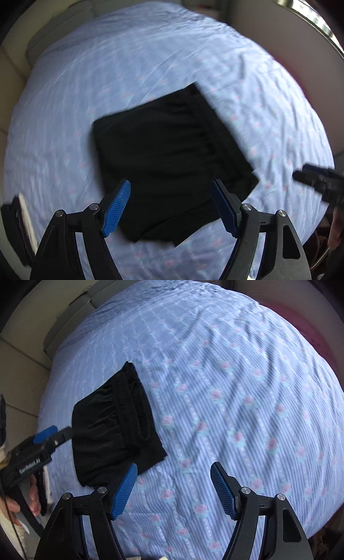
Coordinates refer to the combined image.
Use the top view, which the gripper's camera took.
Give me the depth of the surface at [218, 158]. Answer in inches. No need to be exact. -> 9 in
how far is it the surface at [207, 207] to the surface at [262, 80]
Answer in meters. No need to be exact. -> 0.42 m
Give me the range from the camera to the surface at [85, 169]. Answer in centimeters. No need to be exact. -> 25 cm
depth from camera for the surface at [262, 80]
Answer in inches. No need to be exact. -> 13 in
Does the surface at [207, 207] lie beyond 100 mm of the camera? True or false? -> true
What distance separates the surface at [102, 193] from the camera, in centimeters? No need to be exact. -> 23 cm
